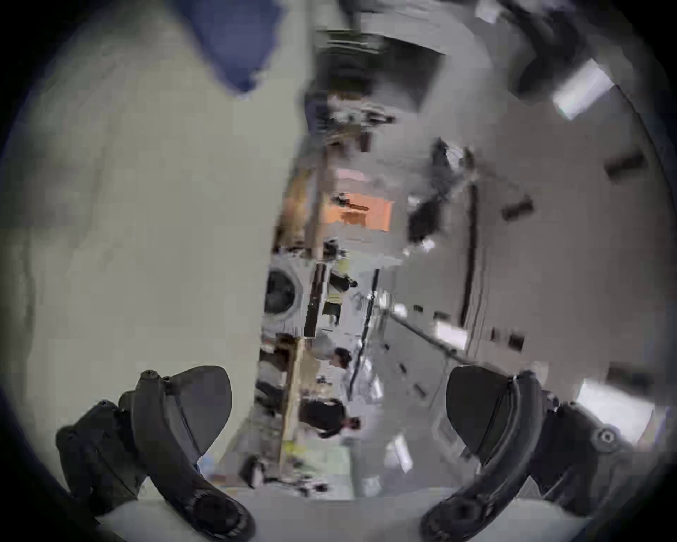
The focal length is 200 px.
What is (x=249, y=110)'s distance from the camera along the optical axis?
365mm

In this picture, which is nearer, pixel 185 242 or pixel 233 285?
pixel 185 242

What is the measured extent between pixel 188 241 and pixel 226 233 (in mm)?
155

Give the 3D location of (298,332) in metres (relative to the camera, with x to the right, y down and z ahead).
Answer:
(-0.300, 0.458, 1.440)

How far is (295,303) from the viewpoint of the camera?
1440 mm

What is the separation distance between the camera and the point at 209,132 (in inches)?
11.15

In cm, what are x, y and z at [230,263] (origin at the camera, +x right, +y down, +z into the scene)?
(-33.3, -2.3, 55.9)

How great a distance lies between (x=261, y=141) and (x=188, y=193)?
0.307 m

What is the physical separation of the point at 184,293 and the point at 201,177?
0.837ft

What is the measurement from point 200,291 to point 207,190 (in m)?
0.247

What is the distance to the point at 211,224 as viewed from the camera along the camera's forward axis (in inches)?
16.16

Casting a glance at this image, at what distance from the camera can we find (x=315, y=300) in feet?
4.741

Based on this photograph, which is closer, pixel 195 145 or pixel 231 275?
pixel 195 145

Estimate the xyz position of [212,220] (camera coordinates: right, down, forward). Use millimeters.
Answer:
(-302, -122, 409)

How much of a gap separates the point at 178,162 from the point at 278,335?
1.393 metres

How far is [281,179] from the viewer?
2.505ft

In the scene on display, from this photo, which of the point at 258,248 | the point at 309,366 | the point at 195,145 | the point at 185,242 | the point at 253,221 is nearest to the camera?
the point at 195,145

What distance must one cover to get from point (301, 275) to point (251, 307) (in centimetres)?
64.1

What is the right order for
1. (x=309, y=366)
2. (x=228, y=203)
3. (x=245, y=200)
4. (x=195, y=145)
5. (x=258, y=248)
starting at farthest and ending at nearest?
(x=309, y=366), (x=258, y=248), (x=245, y=200), (x=228, y=203), (x=195, y=145)

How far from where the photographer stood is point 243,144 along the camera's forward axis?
0.415 m

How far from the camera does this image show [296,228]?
5.742 ft

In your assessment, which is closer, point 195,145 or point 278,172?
point 195,145

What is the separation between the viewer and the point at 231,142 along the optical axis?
14.30 inches
